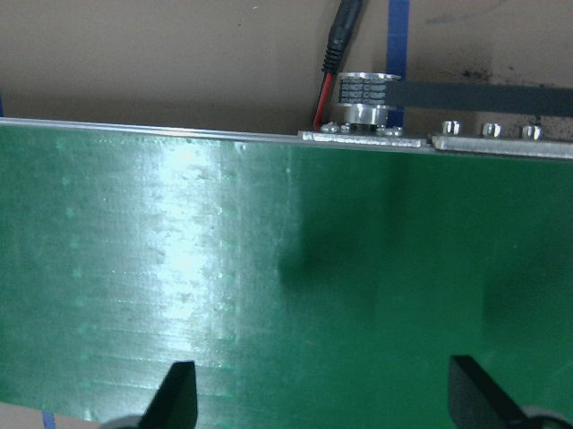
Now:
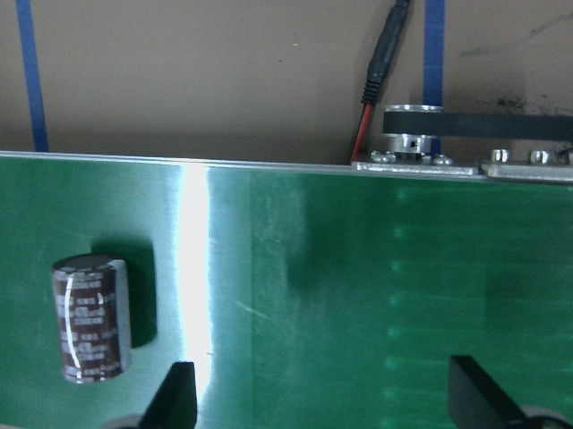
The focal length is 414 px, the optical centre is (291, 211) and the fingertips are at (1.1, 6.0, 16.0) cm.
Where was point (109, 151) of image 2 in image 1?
[72, 118]
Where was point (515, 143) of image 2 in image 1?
[478, 116]
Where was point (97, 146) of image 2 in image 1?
[57, 112]
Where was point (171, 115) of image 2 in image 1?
[131, 81]
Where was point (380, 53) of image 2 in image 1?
[341, 18]
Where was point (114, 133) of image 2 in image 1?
[74, 99]
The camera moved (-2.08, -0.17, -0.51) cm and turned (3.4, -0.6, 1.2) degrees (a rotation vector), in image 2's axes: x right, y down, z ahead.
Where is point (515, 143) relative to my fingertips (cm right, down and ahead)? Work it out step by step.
In image 1: (478, 116)
Lens distortion: small
With the camera's turn undone = (478, 116) rotated by (-3.4, 0.6, -1.2) degrees = (479, 137)
Disparity in x = 479 − 515 = -36 px
Pixels from centre = 479 − 291 = 188 px
Depth = (focal length × move right − pixels from centre × move ahead) ÷ disparity = (414 × (-2.08) − 188 × (-0.51)) ÷ (-36) = (-861.12 − (-95.88)) ÷ (-36) = -765.24 ÷ (-36) = 21.3 cm
Right of the camera = (x − centre x) × depth ÷ focal length = (515 − 291) × 21.3 ÷ 414 = 11.5 cm
Down from the camera = (y − centre y) × depth ÷ focal length = (143 − 211) × 21.3 ÷ 414 = -3.5 cm
Offset = (right, down, depth) − fingertips = (11.5, -3.5, 21.3) − (1.1, 6.0, 16.0) = (10.4, -9.5, 5.3) cm
Is that point where the fingertips would close? no
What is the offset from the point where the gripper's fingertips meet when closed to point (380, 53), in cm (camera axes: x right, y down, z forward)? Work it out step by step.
In image 1: (341, 18)
Lens distortion: small
With the camera's turn undone = (341, 18) rotated by (-3.4, 0.6, -1.2) degrees = (340, 46)
Disparity in x = 340 − 380 = -40 px
Pixels from centre = 340 − 291 = 49 px
Depth = (focal length × move right − pixels from centre × move ahead) ÷ disparity = (414 × (-2.08) − 49 × (-0.51)) ÷ (-40) = (-861.12 − (-24.99)) ÷ (-40) = -836.13 ÷ (-40) = 20.9 cm
Right of the camera = (x − centre x) × depth ÷ focal length = (380 − 291) × 20.9 ÷ 414 = 4.5 cm
Down from the camera = (y − centre y) × depth ÷ focal length = (53 − 211) × 20.9 ÷ 414 = -8.0 cm
Offset = (right, down, depth) − fingertips = (4.5, -8.0, 20.9) − (1.1, 6.0, 16.0) = (3.4, -14.0, 4.9) cm
Is that point where the fingertips would close? no
